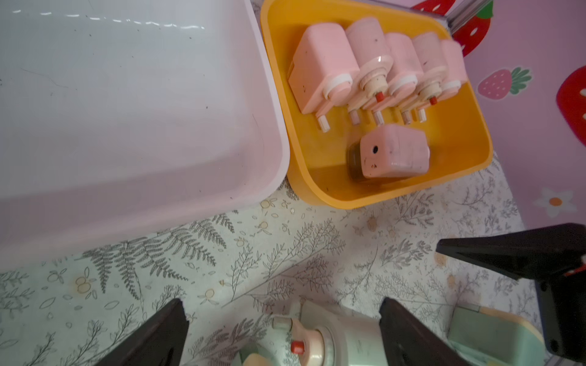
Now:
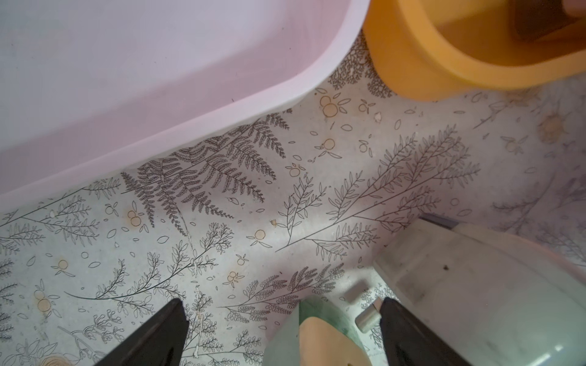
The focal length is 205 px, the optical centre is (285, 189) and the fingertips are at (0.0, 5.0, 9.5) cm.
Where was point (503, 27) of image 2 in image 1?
[345, 174]
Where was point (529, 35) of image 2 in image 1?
[355, 179]
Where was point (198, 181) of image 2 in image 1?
[160, 249]
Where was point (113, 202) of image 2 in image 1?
[61, 268]
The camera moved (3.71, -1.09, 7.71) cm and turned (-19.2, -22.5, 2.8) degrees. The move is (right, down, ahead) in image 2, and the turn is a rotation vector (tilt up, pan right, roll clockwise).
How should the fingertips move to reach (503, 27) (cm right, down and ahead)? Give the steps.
Same point in image 1: (345, 174)
Lens distortion: small, but non-square pixels can throw off triangulation
Depth ≈ 14.3 cm
Right of the camera ≈ 15.2 cm
Down from the camera ≈ -10.6 cm
Offset = (right, down, depth) - fingertips = (15.2, -10.6, 14.3) - (0.0, 5.0, 9.5) = (15.2, -15.6, 4.8) cm
Between the fingers? no
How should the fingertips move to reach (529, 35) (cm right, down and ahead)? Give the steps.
Same point in image 1: (355, 179)
Lens distortion: small
Corrected for the turn = (355, 179) rotated by (19.2, 22.5, -2.8) degrees = (477, 84)
Disparity in x = 477 - 529 = -52 px
Pixels from centre = 477 - 285 = 192 px
Depth = (focal length × move right - pixels from centre × move ahead) / disparity = (205 × 3.71 - 192 × 7.71) / (-52) = (760.55 - 1480.32) / (-52) = -719.77 / (-52) = 13.8 cm
Right of the camera ≈ 16.4 cm
Down from the camera ≈ -9.7 cm
Offset = (right, down, depth) - fingertips = (16.4, -9.7, 13.8) - (0.0, 5.0, 9.5) = (16.4, -14.7, 4.3) cm
Between the fingers? no
